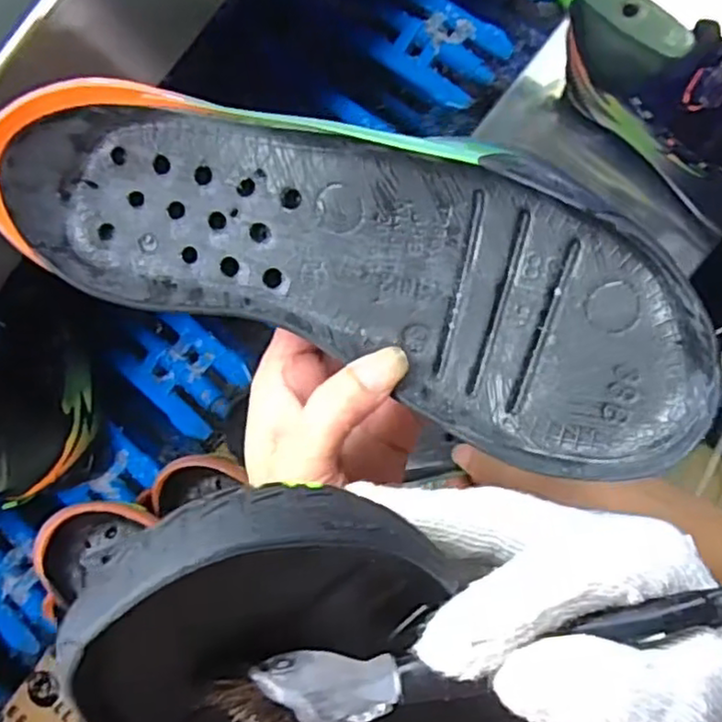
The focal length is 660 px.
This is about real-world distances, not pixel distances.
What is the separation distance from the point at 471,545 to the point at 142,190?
18.6cm

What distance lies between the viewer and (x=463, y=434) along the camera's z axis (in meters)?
0.241

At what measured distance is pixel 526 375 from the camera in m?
0.245

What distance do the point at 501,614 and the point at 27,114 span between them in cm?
23.1

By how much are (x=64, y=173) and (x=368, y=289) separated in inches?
5.10

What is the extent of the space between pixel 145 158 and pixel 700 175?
0.437 metres

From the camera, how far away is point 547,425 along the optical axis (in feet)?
0.788

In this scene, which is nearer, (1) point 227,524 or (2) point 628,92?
(1) point 227,524

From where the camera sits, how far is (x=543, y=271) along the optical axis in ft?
0.787

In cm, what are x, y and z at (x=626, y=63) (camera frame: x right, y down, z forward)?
(20.2, -22.5, 49.0)

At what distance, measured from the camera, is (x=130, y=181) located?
27.0 centimetres

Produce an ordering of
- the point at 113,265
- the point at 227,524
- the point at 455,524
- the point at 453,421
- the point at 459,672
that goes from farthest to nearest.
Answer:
the point at 113,265, the point at 453,421, the point at 455,524, the point at 459,672, the point at 227,524

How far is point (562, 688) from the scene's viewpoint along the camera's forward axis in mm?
189

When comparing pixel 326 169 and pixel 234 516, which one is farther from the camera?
pixel 326 169

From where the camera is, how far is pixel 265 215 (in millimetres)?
259

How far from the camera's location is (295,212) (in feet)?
0.838

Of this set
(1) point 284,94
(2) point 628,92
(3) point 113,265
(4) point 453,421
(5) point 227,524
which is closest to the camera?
(5) point 227,524

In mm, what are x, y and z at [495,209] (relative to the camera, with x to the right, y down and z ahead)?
(50, -56, 241)

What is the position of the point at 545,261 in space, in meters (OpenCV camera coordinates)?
(0.067, -0.036, 0.239)

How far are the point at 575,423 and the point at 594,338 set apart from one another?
3.1 centimetres

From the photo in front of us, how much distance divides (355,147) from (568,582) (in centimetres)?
16.4

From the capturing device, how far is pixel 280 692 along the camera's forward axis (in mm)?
183

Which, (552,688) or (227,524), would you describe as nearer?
(227,524)
